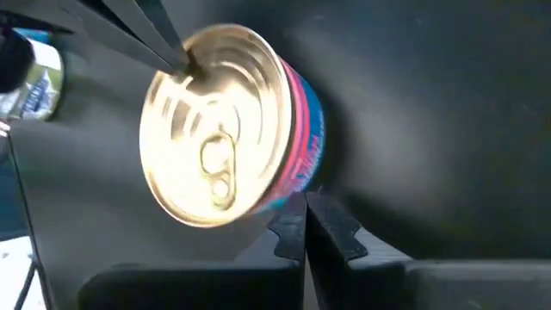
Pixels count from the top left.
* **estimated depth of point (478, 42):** 11 cm
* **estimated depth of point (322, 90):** 14 cm
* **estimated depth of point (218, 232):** 17 cm
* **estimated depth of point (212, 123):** 13 cm
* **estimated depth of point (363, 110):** 13 cm
